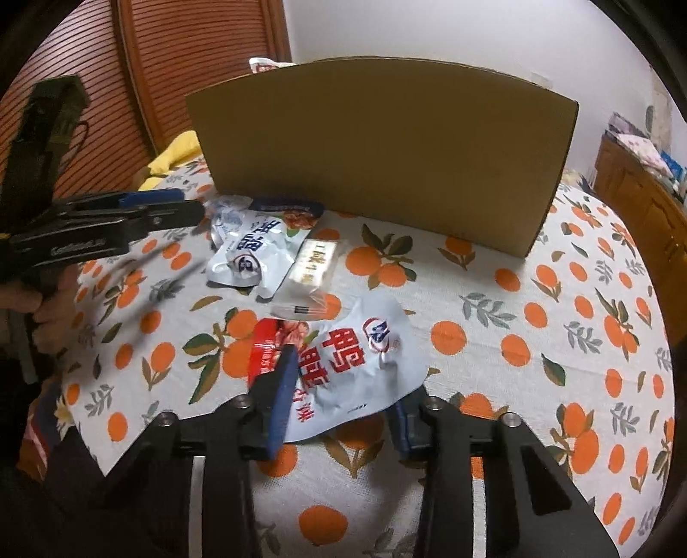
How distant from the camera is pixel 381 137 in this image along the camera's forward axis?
0.146 m

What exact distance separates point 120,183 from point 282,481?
2.930 ft

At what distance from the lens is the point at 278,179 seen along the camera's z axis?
0.688ft

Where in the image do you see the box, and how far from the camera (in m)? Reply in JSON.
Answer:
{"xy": [387, 142], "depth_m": 0.147}

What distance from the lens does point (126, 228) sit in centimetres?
10.4

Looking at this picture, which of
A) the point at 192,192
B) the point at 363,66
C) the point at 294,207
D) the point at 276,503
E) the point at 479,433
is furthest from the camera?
the point at 192,192

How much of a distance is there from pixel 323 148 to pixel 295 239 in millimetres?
69

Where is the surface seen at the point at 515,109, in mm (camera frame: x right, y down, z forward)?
(95, -93, 93)

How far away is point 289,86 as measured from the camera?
13.7 cm

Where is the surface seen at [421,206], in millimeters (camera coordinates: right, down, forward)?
(59, -55, 173)

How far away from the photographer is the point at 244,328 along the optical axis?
0.483 ft

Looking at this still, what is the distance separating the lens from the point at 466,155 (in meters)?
0.130

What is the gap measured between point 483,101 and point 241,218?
0.192 m

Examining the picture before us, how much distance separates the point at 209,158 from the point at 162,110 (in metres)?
0.691

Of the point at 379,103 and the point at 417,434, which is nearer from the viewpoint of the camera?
the point at 417,434

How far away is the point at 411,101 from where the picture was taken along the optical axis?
119 millimetres

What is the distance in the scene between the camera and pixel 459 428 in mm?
62

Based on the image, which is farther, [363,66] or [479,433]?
[363,66]
